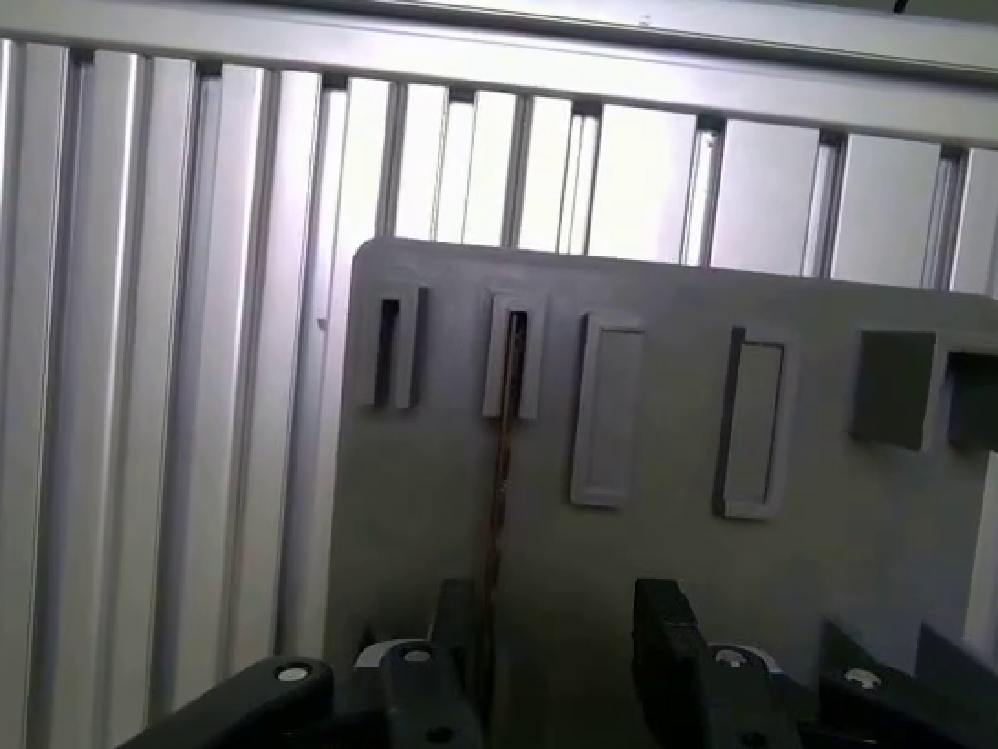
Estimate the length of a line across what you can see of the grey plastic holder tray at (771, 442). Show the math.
True size ≈ 20.5 cm
Opposite edges: (335, 503), (972, 562)
Apparent size = √((972 - 335)² + (562 - 503)²) = 640 px
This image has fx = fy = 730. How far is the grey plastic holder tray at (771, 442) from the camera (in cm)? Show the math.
Depth = focal length · true size / apparent size = 730 · 20.5 / 640 = 23.4 cm
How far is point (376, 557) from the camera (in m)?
0.227
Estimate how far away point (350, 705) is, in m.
0.105
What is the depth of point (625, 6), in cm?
22.3
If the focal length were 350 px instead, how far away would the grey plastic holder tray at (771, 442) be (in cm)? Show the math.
Depth = focal length · true size / apparent size = 350 · 20.5 / 640 = 11.2 cm
